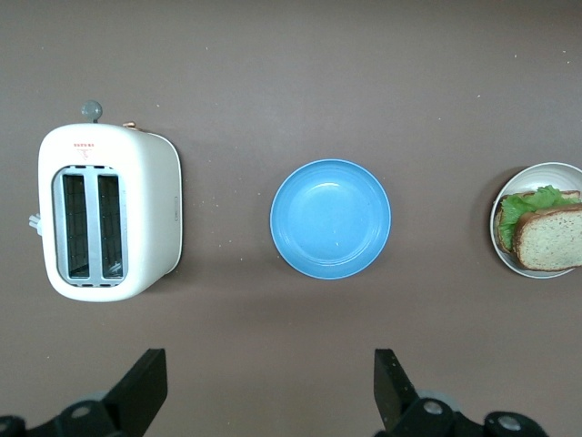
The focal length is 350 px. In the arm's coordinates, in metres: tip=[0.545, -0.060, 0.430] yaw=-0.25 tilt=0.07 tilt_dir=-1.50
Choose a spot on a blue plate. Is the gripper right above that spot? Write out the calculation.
Blue plate: pixel (330, 211)
Spot straight below the gripper: (282, 220)
Gap right in the picture ≈ 0.082 m
Gap up in the picture ≈ 0.012 m
Picture right, in the arm's axes = (cos(yaw), sin(yaw)) = (cos(-0.25), sin(-0.25)) = (0.969, -0.247)
Picture up, in the arm's axes = (-sin(yaw), cos(yaw)) = (0.247, 0.969)
Move = gap right × picture right + gap up × picture up = 0.082 × (0.969, -0.247) + 0.012 × (0.247, 0.969) = (0.082, -0.009) m
Goal = tip + move = (0.545, -0.060) + (0.082, -0.009) = (0.627, -0.069) m
Length of the move = √(0.082² + (-0.009)²) = 0.082 m
Lined up (within 0.02 m)? 0.082 ≥ 0.02, so no
